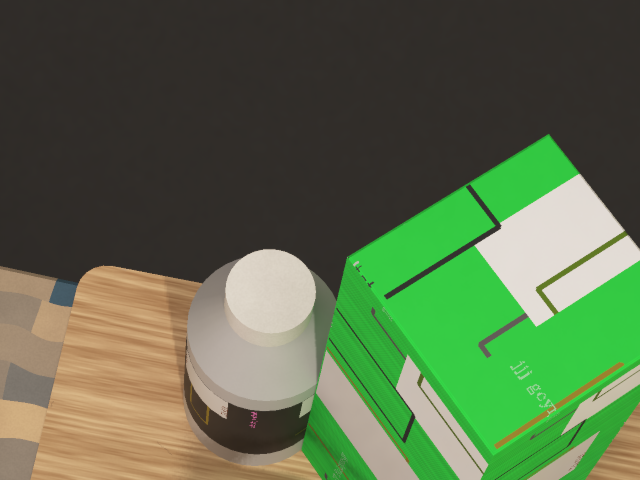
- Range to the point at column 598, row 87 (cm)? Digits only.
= 159.8
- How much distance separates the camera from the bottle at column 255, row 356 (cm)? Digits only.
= 67.8
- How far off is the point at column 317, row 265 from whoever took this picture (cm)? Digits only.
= 151.9
